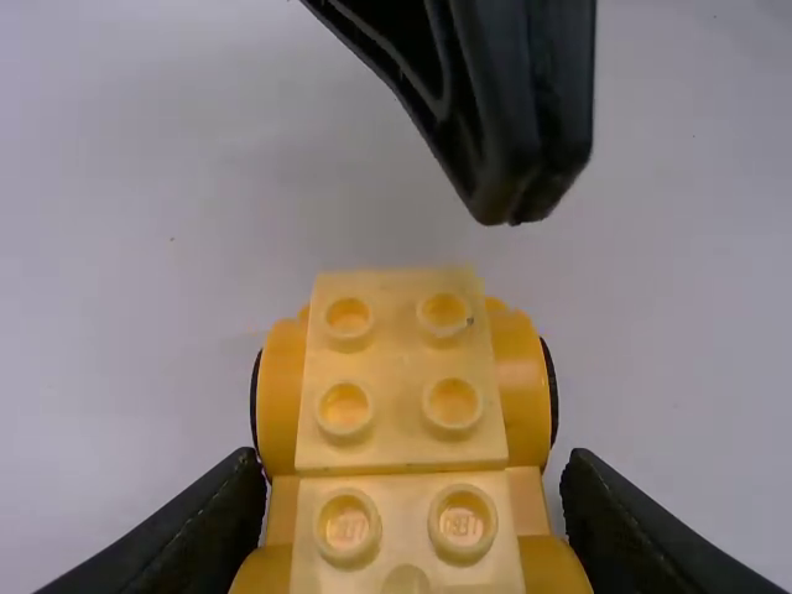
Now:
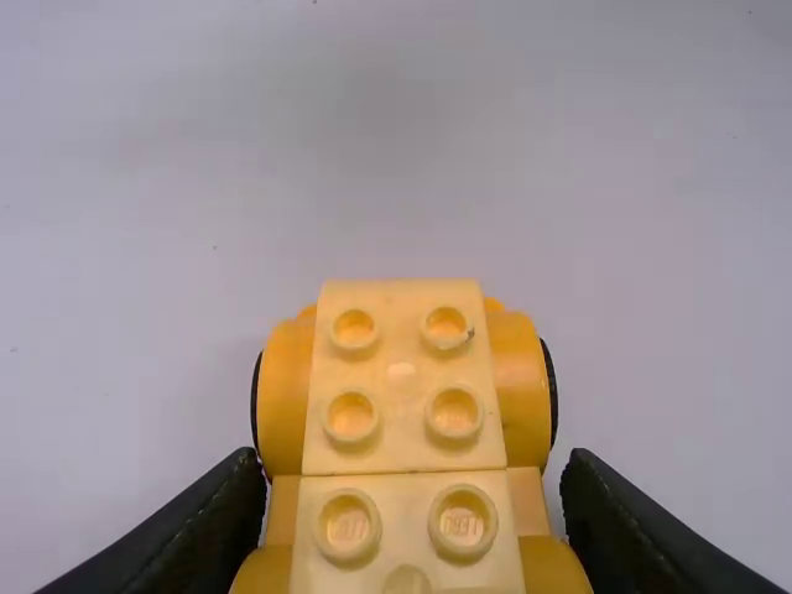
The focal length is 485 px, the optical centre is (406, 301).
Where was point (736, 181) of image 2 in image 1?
[698, 177]
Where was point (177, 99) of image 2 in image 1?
[146, 89]
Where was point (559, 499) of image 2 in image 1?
on the gripper
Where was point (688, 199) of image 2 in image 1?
[651, 194]
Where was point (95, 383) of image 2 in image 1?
[46, 369]
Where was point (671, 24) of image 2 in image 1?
[641, 26]
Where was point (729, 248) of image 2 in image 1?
[688, 241]
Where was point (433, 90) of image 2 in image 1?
hidden
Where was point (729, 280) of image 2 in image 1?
[687, 272]
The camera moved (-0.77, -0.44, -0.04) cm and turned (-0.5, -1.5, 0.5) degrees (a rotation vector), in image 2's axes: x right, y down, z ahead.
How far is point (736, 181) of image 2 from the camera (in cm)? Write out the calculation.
Match in image 1: (698, 177)
Lens distortion: small
With the camera's turn undone = (698, 177) rotated by (0.5, 1.5, -0.5) degrees = (715, 168)
Parallax in x = 715 - 736 = -21 px
Pixels from centre = 715 - 406 = 309 px
Depth = (focal length * move right - pixels from centre * move ahead) / parallax = (485 * (-0.77) - 309 * (-0.04)) / (-21) = (-373.45 - (-12.36)) / (-21) = -361.09 / (-21) = 17.2 cm
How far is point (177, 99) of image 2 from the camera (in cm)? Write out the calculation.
Match in image 1: (146, 89)
Lens distortion: small
With the camera's turn undone = (146, 89) rotated by (0.5, 1.5, -0.5) degrees = (159, 89)
Parallax in x = 159 - 177 = -18 px
Pixels from centre = 159 - 406 = -247 px
Depth = (focal length * move right - pixels from centre * move ahead) / parallax = (485 * (-0.77) - (-247) * (-0.04)) / (-18) = (-373.45 - 9.88) / (-18) = -383.33 / (-18) = 21.3 cm
